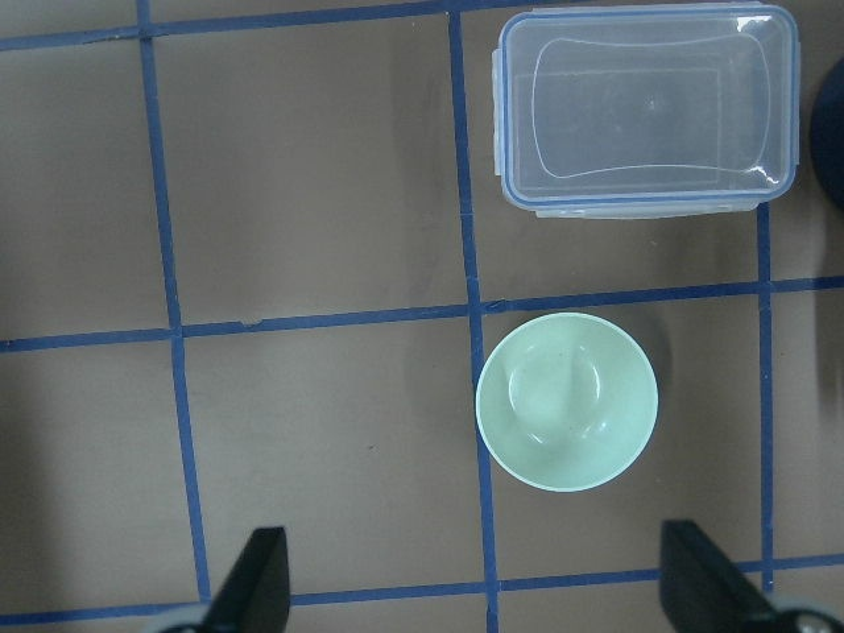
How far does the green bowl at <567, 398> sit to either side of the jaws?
Around 4.0 in right.
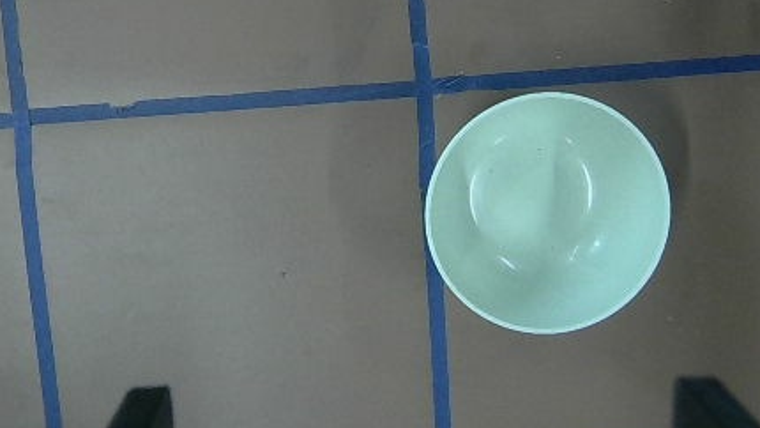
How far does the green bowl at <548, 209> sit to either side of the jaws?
Around 4.0 in right.
